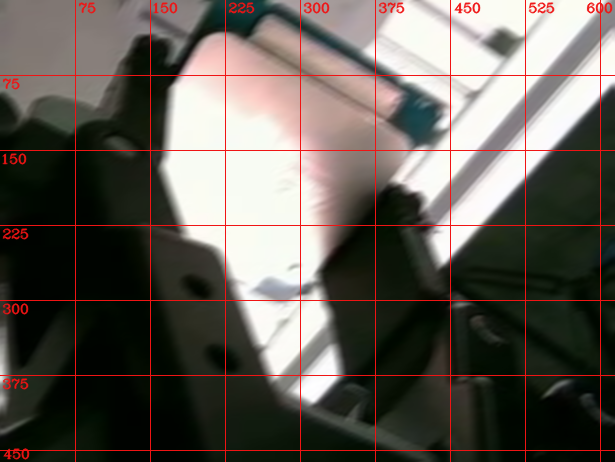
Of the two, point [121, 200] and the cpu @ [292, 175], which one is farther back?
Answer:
the cpu @ [292, 175]
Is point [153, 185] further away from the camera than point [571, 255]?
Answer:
no
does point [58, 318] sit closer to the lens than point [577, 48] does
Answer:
yes
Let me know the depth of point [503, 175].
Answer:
30 cm
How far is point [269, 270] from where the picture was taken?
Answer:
15 cm
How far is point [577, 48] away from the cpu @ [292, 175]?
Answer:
17 cm
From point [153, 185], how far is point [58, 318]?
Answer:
2 cm
